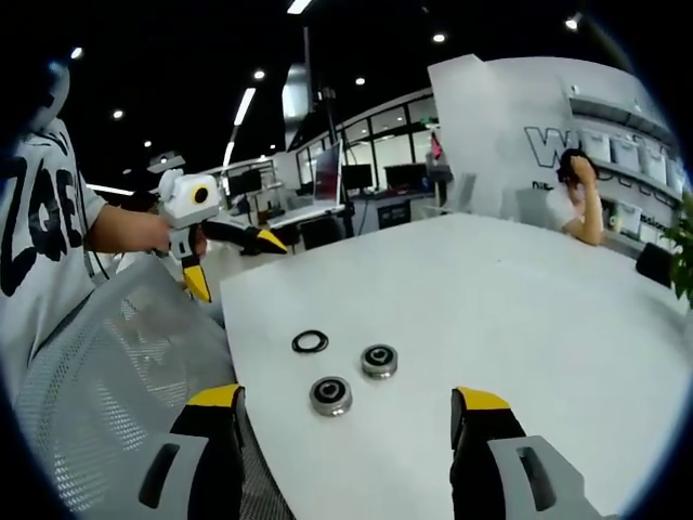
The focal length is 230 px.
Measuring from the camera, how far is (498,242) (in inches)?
24.11

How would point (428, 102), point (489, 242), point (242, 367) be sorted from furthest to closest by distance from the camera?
point (428, 102) > point (489, 242) > point (242, 367)

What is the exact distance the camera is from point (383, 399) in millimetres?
207

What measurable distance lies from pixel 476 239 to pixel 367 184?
2.300 meters

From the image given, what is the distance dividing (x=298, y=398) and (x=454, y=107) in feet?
9.306

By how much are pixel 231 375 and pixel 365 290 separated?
0.902ft

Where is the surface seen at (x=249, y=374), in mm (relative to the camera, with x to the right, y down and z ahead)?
(-126, 125, 254)

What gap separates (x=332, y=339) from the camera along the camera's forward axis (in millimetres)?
308

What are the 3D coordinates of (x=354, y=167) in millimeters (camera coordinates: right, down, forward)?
(76, -1325, 2566)

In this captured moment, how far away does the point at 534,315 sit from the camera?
0.275m

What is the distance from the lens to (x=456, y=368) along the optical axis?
226 millimetres

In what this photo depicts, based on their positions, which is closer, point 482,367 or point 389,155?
point 482,367

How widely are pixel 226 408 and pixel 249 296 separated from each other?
0.424 m

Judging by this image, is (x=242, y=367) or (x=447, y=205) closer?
(x=242, y=367)

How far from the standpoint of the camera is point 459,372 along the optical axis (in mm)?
220

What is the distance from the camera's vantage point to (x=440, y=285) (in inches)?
16.31

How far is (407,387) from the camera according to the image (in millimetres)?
216
